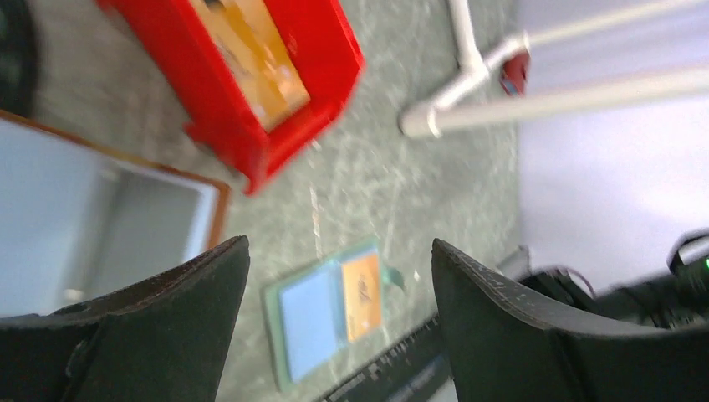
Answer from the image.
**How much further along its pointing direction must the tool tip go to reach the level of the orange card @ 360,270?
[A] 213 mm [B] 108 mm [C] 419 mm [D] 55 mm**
[B]

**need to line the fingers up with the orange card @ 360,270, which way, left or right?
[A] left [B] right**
[B]

